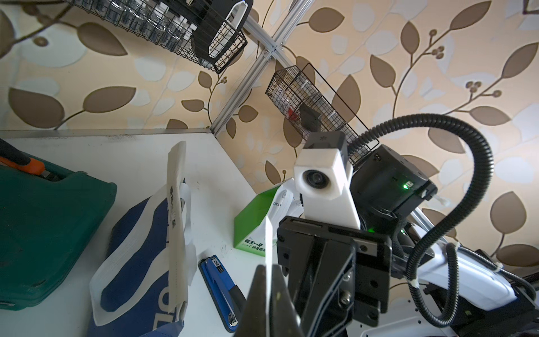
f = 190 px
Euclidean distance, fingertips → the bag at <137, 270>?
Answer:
23.6 centimetres
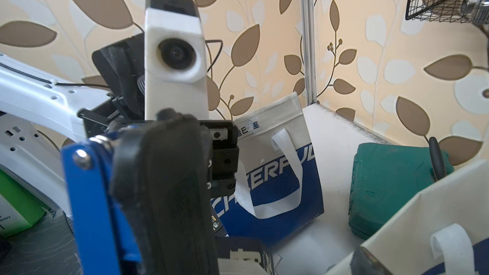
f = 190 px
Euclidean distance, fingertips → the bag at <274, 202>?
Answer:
25.1 centimetres
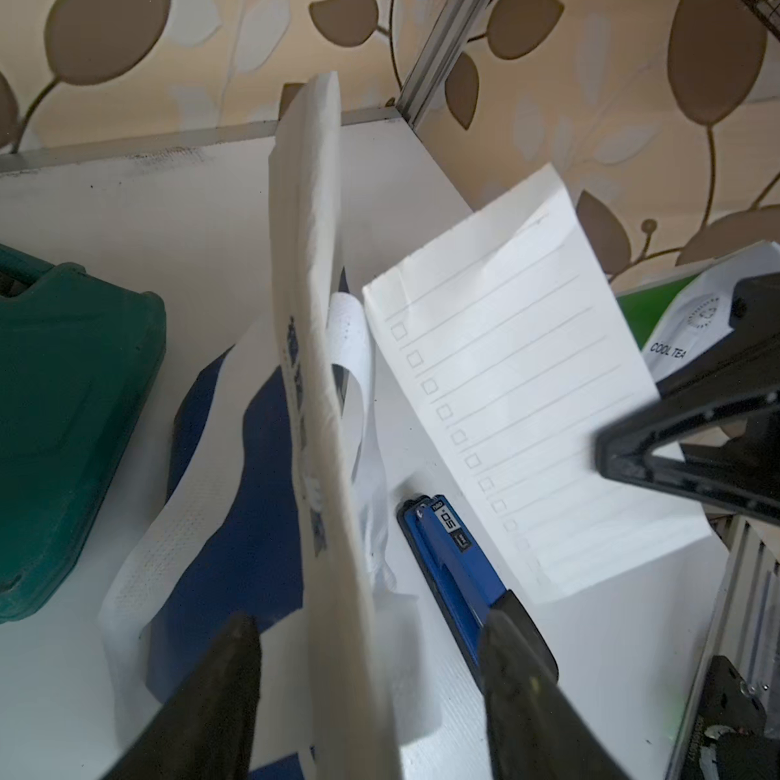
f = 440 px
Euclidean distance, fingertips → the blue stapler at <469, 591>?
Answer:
26.0 centimetres
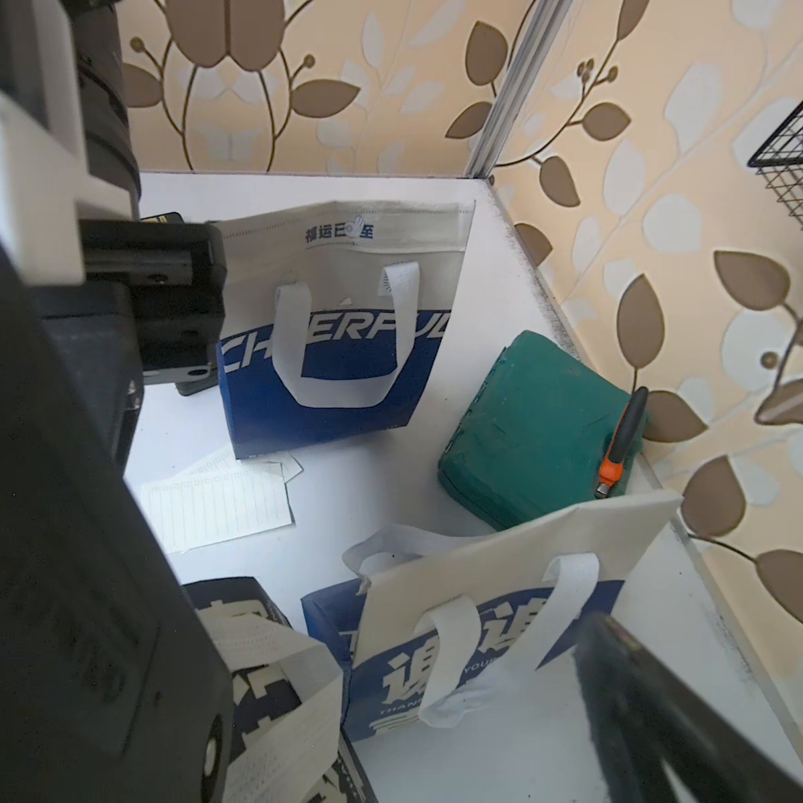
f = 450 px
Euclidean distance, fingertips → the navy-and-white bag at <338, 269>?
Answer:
27.0 centimetres
